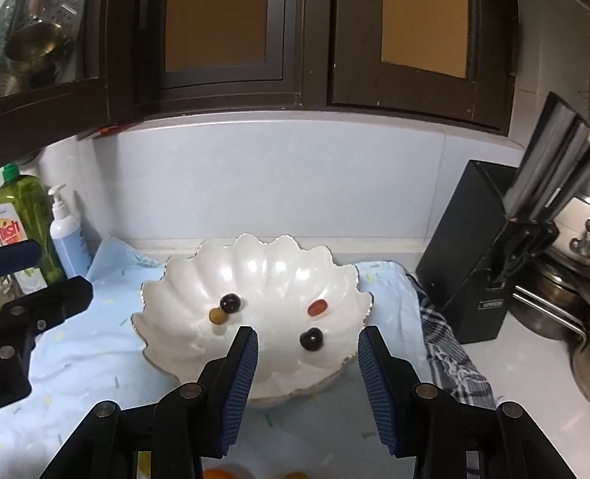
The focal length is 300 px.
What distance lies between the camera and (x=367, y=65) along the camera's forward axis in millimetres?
403

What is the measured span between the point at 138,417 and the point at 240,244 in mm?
393

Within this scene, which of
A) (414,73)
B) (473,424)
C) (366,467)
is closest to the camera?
(473,424)

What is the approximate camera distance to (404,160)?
1.367ft

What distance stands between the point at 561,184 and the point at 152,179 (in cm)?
52.9

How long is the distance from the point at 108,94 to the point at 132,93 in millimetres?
57

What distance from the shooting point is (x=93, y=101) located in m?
0.314

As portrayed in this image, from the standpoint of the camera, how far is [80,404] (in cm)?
24.6

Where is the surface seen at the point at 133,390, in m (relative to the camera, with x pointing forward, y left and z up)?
(0.279, 0.189, -0.170)

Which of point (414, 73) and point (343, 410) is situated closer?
point (343, 410)

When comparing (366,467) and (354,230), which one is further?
(354,230)

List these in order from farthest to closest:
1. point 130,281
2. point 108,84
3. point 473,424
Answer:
point 130,281
point 108,84
point 473,424

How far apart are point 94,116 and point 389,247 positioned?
1.629 ft

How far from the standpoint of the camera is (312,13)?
1.192 ft

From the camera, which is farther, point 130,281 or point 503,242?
point 130,281

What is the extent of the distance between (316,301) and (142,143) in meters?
0.343

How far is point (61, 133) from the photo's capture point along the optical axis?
0.275 meters

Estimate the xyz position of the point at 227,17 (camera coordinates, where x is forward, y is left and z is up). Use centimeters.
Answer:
(43.0, 12.7, 40.6)

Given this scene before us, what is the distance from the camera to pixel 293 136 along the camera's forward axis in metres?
0.400

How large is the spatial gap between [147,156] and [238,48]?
257 mm

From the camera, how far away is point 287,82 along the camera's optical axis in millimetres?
487

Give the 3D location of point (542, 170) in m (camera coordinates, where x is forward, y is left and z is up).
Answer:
(0.197, -0.220, 0.066)

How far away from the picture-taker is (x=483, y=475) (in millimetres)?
43
